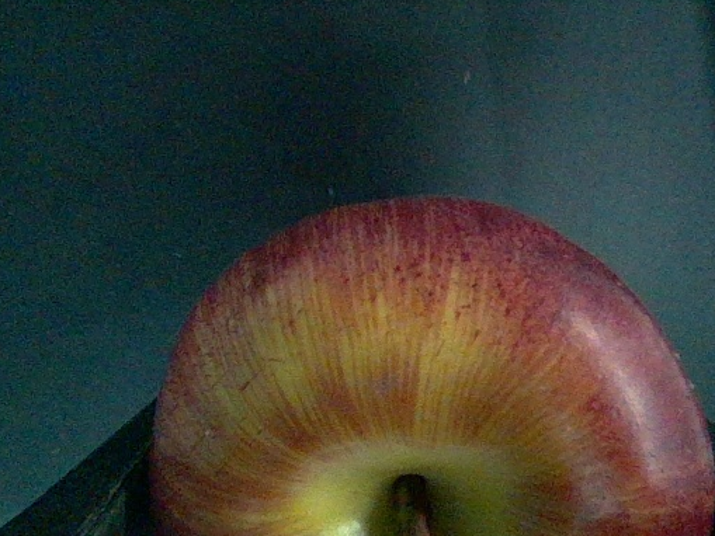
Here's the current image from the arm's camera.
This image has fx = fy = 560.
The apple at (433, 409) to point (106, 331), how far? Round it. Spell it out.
Nine inches.
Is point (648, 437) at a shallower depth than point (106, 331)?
Yes.
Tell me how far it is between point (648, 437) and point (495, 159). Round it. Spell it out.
Eight inches.
